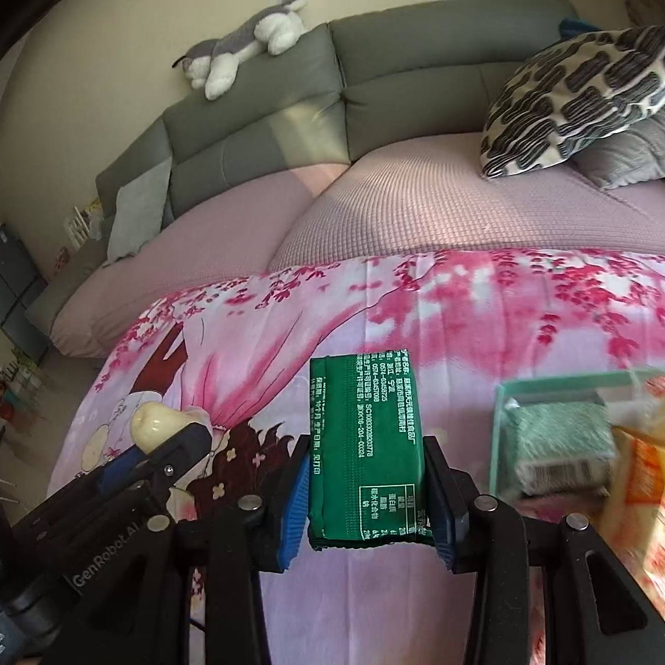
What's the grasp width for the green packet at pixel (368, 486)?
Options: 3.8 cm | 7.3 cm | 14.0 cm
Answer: 3.8 cm
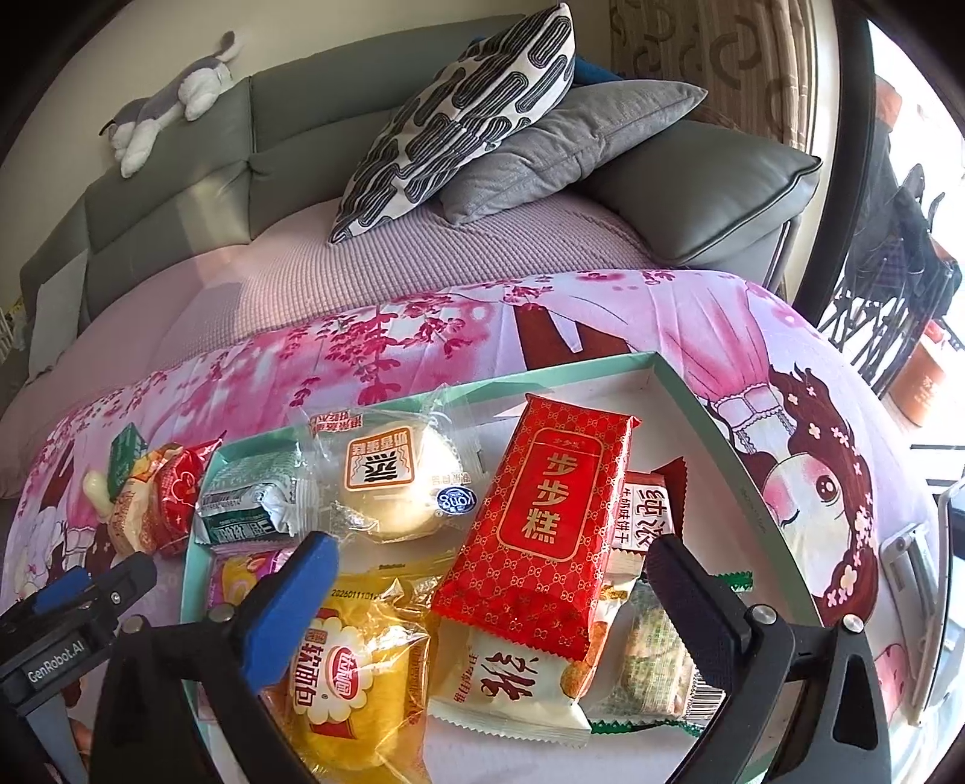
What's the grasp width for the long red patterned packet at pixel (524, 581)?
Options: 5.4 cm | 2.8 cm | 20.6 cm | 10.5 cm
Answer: 5.4 cm
